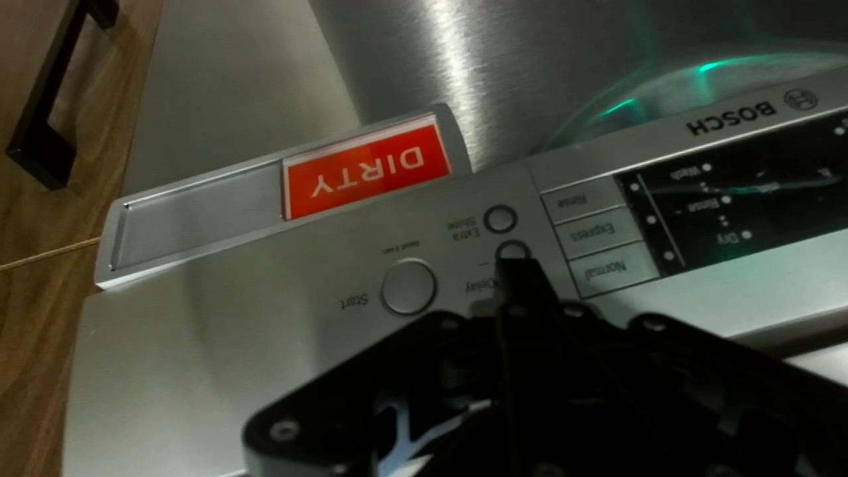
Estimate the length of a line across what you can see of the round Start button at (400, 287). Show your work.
Actual size ≈ 2.2 cm
Edges: (380, 287), (436, 287)
Size in pixels = 436 - 380 = 56 px
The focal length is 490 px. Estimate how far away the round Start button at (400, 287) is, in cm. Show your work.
Depth = focal length * actual size / size in pixels = 490 * 2.2 / 56 = 19.2 cm
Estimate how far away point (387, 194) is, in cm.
21.3
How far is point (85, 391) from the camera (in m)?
0.191
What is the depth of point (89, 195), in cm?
29.5
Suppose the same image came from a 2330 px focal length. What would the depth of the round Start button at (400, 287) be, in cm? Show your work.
Depth = focal length * actual size / size in pixels = 2330 * 2.2 / 56 = 91.5 cm
